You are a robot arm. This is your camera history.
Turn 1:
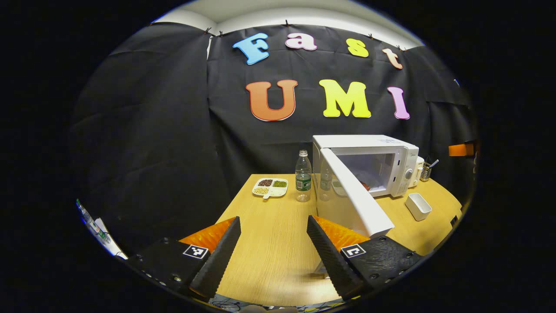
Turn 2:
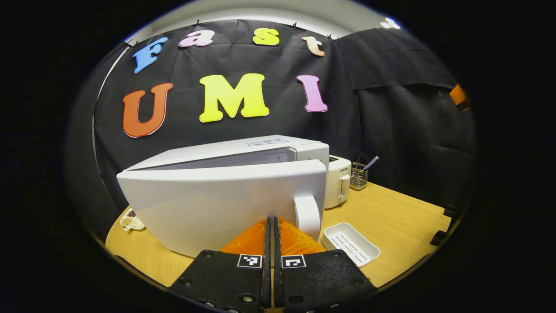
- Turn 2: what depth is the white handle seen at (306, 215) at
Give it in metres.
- about 0.119 meters
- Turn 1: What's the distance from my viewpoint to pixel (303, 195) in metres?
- about 0.500 meters
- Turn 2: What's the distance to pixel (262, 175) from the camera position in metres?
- about 0.127 meters
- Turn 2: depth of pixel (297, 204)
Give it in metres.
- about 0.129 meters
